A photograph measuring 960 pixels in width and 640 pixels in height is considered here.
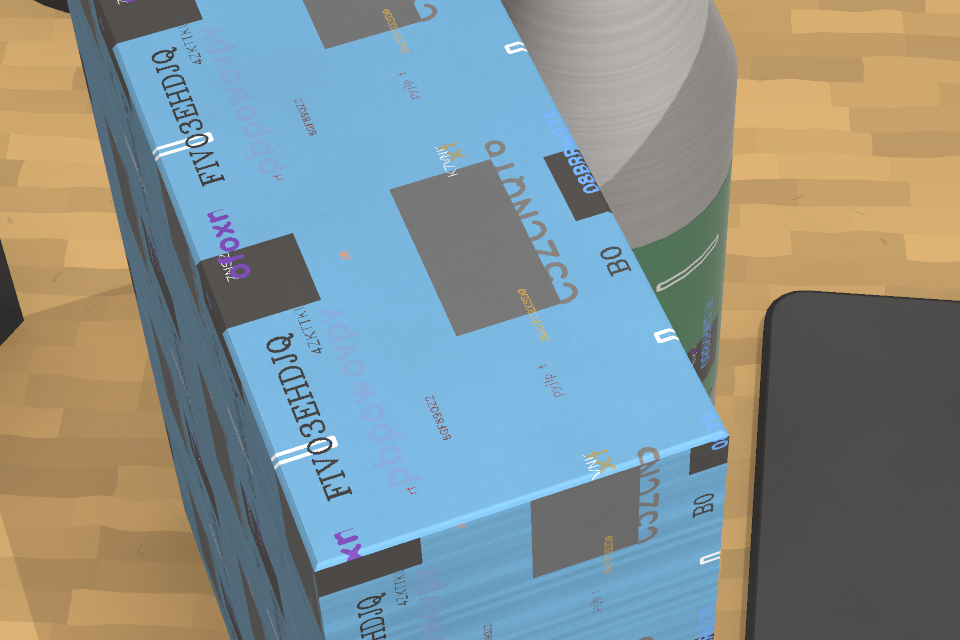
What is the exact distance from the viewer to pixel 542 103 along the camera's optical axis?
1.308 feet

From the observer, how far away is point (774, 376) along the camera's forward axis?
62.5 cm

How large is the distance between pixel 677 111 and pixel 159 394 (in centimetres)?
14.7

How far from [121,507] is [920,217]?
0.22 metres

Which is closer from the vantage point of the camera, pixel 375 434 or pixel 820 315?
pixel 375 434

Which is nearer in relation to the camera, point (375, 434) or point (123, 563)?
point (375, 434)

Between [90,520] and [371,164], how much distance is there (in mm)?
247

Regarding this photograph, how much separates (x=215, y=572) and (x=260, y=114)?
195 mm

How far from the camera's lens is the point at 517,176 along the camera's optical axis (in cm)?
39.0

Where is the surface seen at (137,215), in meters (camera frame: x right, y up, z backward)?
(-0.063, 0.019, -0.469)

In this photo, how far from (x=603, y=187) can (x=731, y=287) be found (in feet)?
0.53

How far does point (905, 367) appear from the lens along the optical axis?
62.5cm

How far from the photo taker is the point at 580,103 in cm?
48.6

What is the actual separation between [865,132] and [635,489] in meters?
0.34

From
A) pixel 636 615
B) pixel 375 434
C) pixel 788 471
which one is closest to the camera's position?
pixel 375 434

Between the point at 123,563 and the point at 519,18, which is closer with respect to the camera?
the point at 519,18

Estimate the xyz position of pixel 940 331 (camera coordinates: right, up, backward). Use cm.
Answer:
(11.5, -0.3, -63.1)

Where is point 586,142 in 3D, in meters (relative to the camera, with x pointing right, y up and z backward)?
(0.021, 0.034, -0.490)

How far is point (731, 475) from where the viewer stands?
61.7 centimetres

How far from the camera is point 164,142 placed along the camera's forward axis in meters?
0.40

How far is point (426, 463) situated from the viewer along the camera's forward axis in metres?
0.36

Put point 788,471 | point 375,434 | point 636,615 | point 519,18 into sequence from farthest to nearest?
point 788,471 → point 519,18 → point 636,615 → point 375,434

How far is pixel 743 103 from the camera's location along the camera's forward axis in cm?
69.1
